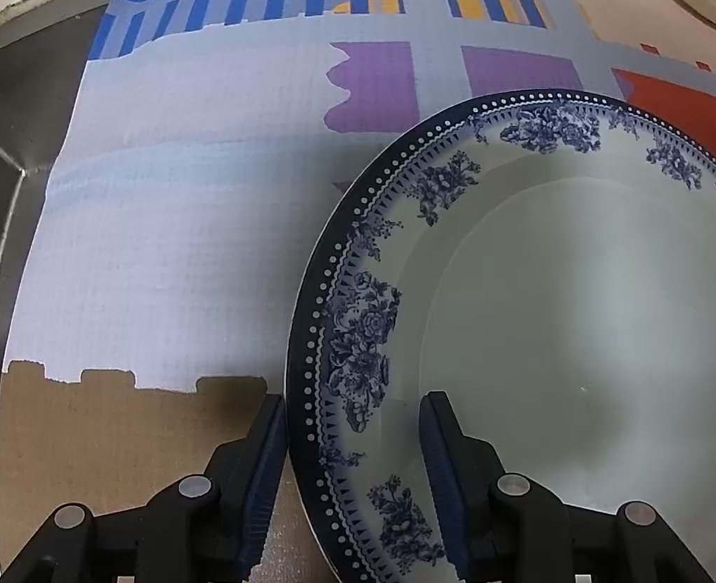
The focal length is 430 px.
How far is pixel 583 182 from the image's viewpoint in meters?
0.149

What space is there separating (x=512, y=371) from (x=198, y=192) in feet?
0.447

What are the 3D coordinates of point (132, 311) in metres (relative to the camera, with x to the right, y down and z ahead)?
(-0.087, 0.008, 0.152)

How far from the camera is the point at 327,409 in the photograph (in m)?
0.116

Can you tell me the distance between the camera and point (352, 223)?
133mm

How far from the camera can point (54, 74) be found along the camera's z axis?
0.722ft

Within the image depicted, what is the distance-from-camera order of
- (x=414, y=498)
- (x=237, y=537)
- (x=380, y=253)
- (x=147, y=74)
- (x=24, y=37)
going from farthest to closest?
(x=24, y=37) > (x=147, y=74) > (x=380, y=253) > (x=414, y=498) > (x=237, y=537)

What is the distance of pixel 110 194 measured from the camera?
0.168 m

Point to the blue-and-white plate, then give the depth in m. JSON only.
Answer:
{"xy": [564, 338], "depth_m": 0.134}

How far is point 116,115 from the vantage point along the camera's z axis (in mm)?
183

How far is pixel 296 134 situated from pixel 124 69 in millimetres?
122

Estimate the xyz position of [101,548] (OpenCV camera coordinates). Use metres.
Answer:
(-0.048, 0.048, 0.060)

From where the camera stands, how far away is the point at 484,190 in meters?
0.145

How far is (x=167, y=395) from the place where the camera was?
0.463 ft

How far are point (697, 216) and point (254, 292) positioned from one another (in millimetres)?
187

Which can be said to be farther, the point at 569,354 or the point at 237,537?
the point at 569,354

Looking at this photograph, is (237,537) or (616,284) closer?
(237,537)

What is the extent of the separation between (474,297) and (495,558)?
86mm
